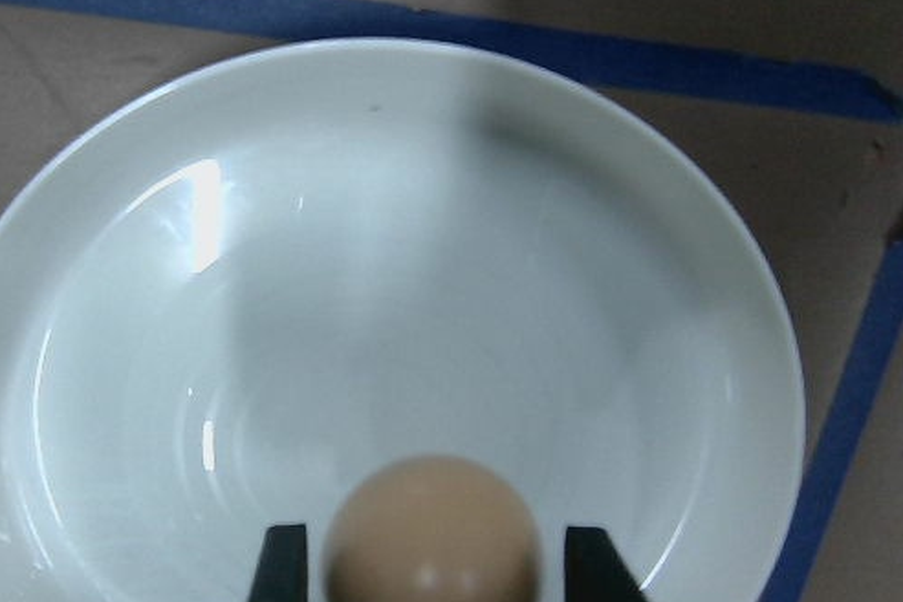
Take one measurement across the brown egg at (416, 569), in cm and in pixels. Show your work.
Actual span ≈ 3.6 cm
Edge pixels: (325, 569), (539, 569)
Apparent span = 539 − 325 = 214 px
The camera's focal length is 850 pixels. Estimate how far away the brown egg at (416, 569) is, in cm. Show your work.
Depth = focal length × actual span ÷ apparent span = 850 × 3.6 ÷ 214 = 14.3 cm
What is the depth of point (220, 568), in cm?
20.5
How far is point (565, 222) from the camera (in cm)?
17.6
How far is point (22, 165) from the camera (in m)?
0.178
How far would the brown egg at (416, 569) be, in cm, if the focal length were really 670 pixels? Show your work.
Depth = focal length × actual span ÷ apparent span = 670 × 3.6 ÷ 214 = 11.3 cm
